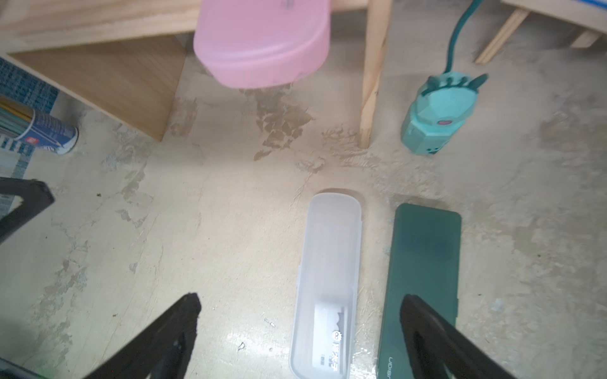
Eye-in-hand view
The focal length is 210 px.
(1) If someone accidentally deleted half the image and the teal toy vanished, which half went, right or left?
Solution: right
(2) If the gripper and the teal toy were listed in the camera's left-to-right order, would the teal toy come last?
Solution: yes
